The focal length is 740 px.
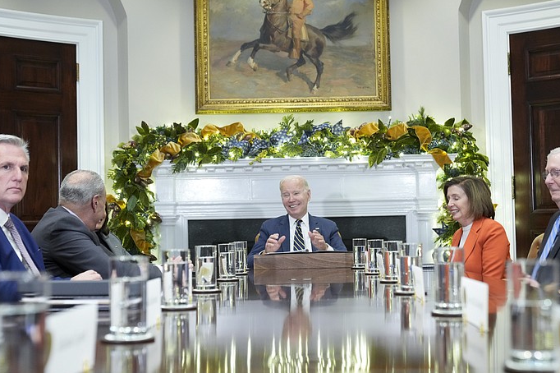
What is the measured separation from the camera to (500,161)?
6261mm

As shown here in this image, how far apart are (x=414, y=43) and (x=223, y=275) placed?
3.96 meters

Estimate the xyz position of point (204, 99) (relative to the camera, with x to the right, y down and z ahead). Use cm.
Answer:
(-66, -76, 652)

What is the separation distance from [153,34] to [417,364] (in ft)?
18.9

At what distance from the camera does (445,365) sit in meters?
1.19

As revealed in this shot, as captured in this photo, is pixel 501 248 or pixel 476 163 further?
pixel 476 163

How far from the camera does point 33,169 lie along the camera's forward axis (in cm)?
623

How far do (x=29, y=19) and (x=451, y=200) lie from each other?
4015mm

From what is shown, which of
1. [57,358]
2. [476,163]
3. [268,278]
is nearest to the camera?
[57,358]

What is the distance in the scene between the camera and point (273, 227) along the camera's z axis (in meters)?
4.98

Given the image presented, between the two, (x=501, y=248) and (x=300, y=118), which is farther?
(x=300, y=118)

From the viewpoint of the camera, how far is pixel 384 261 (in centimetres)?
296

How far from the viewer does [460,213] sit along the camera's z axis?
3.92m

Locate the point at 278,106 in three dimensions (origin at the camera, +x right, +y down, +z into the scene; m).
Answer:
(-0.01, -0.70, 6.53)

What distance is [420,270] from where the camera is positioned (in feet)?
7.21

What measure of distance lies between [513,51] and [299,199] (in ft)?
8.46

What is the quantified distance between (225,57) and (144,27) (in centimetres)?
75

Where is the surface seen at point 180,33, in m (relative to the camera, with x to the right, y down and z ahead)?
(-0.88, -1.35, 6.60)

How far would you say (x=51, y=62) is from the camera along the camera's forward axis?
6369 millimetres

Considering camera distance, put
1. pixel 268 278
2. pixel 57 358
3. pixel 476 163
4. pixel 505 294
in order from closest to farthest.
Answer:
1. pixel 57 358
2. pixel 505 294
3. pixel 268 278
4. pixel 476 163

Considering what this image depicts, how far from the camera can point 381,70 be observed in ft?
21.2

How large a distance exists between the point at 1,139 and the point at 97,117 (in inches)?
143

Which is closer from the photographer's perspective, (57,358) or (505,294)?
(57,358)
